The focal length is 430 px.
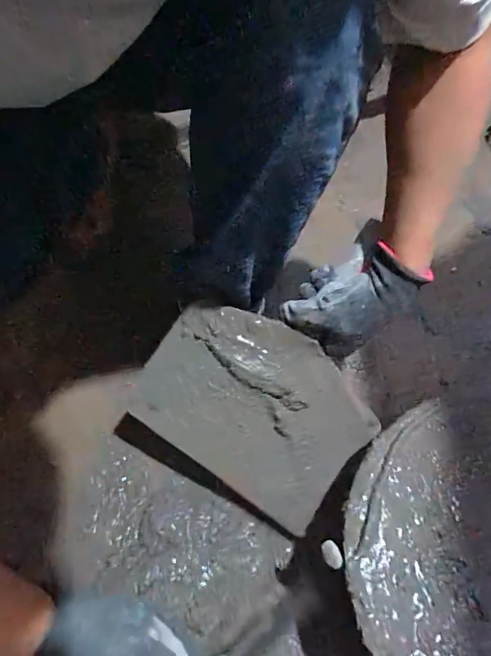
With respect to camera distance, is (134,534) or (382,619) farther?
(134,534)

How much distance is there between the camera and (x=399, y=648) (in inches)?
12.78

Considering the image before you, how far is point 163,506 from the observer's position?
0.492m

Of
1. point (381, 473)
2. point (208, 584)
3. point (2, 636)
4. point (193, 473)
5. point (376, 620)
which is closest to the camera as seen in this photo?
point (2, 636)

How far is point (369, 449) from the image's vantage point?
0.402m

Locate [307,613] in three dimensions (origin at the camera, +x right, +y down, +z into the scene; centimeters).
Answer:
(6.4, 29.5, 44.1)

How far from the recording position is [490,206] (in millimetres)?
779

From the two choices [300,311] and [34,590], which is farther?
[300,311]

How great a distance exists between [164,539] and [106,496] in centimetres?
9.0

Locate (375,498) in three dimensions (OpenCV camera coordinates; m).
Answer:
(0.115, 0.150, 0.377)

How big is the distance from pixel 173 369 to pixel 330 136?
0.280 m

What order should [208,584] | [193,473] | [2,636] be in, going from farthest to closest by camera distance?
1. [193,473]
2. [208,584]
3. [2,636]

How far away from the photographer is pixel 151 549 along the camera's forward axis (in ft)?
1.533

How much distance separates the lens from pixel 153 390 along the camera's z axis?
463mm

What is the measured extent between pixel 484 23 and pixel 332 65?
13.3 centimetres

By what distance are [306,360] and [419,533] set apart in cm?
19.0

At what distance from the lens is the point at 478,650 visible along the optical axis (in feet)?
1.058

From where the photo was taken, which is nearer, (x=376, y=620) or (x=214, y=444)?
(x=376, y=620)

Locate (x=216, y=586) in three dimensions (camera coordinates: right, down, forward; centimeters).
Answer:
(-3.0, 26.9, 44.4)

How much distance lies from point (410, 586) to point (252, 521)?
18.6 centimetres

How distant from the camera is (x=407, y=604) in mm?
338

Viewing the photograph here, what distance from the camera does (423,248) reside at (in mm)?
395

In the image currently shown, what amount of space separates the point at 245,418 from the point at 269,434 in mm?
31
